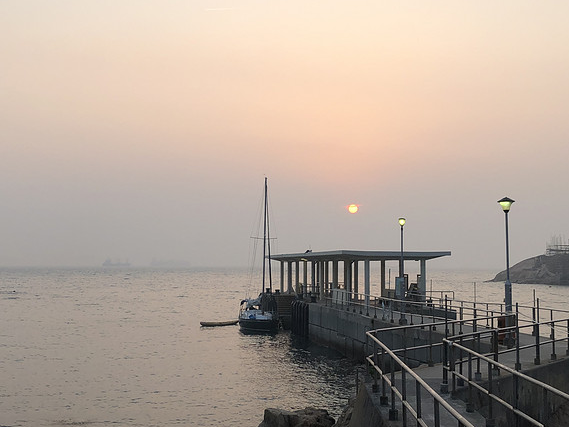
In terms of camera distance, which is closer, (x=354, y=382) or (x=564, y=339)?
(x=564, y=339)

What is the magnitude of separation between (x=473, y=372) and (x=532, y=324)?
3749 millimetres

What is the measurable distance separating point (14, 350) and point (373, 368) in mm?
39149

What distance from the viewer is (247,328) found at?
2044 inches

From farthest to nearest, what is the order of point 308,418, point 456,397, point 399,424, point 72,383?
point 72,383 > point 308,418 > point 456,397 > point 399,424

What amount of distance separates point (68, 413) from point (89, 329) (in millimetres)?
36599

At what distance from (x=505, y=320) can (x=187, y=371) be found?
17332mm

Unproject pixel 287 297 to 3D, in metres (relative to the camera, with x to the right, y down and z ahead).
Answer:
(0.23, 6.35, 54.34)

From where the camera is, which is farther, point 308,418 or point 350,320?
point 350,320

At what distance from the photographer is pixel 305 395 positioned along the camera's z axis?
1093 inches

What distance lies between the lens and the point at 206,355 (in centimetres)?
4152

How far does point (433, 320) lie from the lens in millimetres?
29505

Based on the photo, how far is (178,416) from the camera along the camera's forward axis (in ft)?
80.3

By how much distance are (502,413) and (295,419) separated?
7.35 meters

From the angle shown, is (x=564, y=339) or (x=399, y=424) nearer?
(x=399, y=424)

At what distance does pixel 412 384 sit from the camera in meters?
13.2

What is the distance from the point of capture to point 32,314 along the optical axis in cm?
7864

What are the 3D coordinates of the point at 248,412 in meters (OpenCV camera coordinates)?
(-1.24, 6.86, 24.91)

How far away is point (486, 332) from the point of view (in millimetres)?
12422

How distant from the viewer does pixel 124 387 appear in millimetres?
30756

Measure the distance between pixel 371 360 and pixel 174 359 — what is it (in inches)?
1169

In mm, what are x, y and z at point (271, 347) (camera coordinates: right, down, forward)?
(-791, 8186, 44054)

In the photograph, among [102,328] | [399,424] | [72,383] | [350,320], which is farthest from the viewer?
[102,328]
